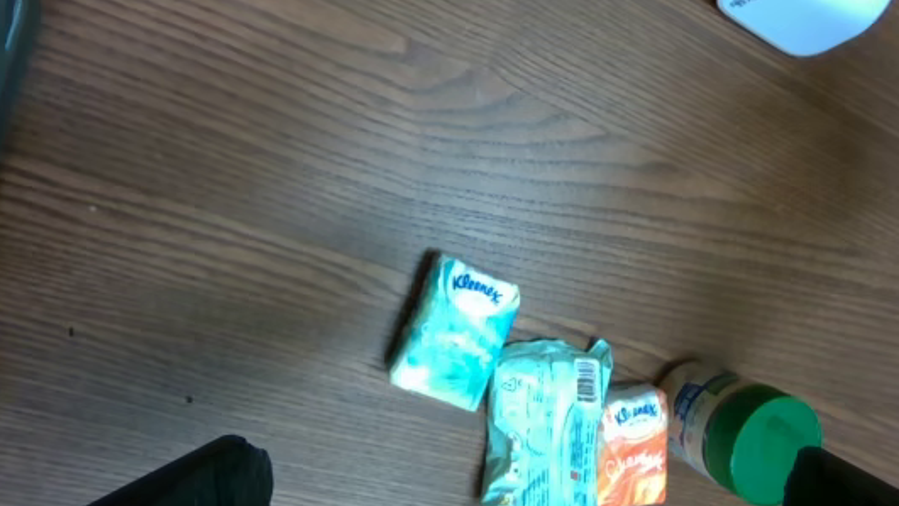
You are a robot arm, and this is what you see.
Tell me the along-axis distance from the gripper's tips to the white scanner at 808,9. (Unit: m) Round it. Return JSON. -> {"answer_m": 0.30}
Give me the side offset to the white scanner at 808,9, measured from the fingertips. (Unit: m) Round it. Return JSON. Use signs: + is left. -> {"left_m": -0.17}
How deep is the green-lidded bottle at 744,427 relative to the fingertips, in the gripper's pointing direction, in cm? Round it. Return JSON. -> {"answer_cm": 16}
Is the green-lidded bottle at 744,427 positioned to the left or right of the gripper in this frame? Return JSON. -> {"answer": "right"}
